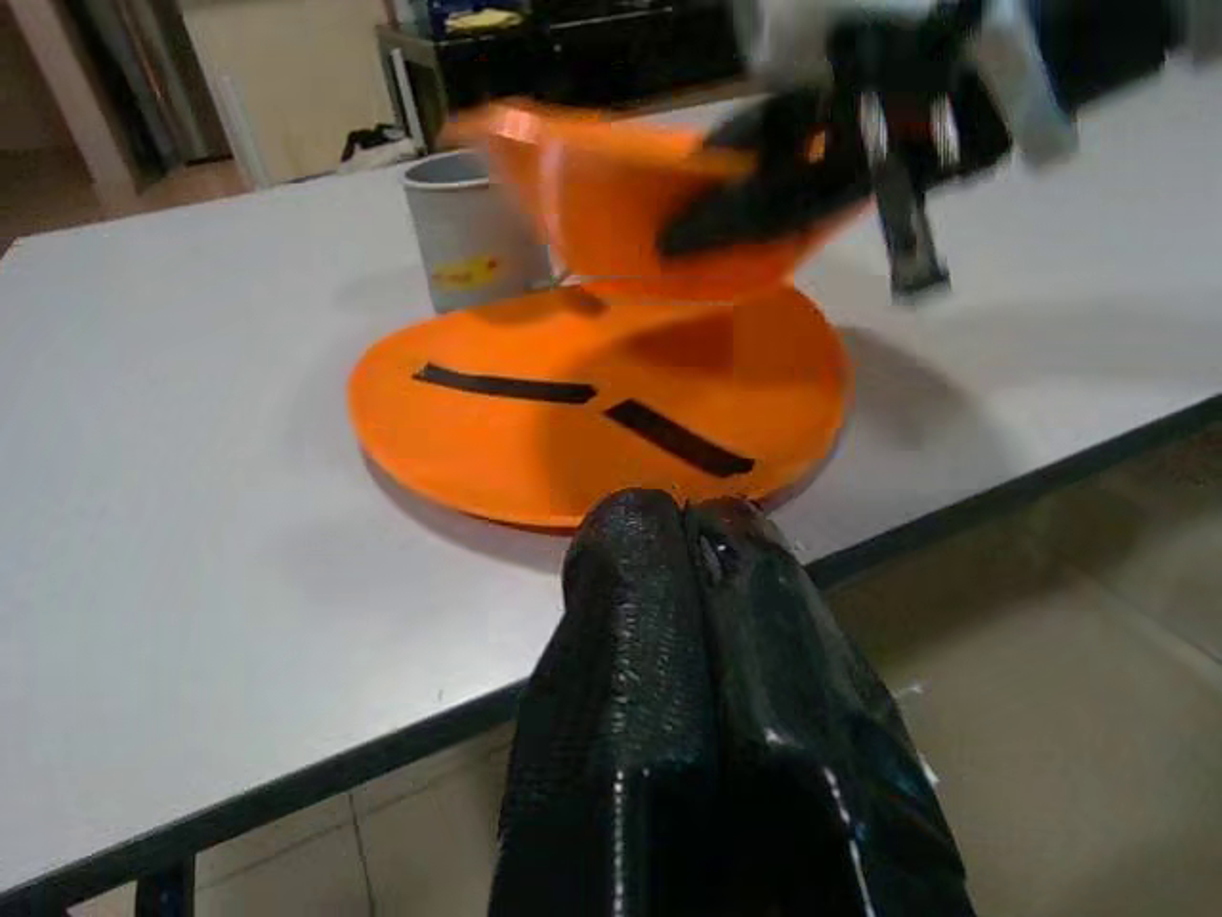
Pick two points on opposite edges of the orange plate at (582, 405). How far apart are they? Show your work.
Real span ≈ 21.2 cm
Opposite edges: (360, 439), (847, 365)
Span in pixels = √((847 - 360)² + (439 - 365)²) = 493 px
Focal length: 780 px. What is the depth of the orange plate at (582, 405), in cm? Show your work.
Distance from the camera = focal length × real span / span in pixels = 780 × 21.2 / 493 = 33.5 cm
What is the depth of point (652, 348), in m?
0.392
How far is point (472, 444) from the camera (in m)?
0.331
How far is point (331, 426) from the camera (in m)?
0.364
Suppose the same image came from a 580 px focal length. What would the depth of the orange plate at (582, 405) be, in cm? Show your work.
Distance from the camera = focal length × real span / span in pixels = 580 × 21.2 / 493 = 24.9 cm
